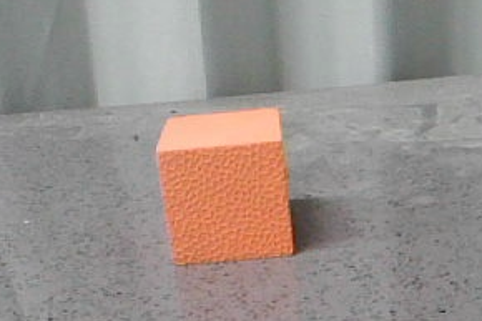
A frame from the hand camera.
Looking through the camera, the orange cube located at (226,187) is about 39 centimeters away.
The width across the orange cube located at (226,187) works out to 6 centimeters.
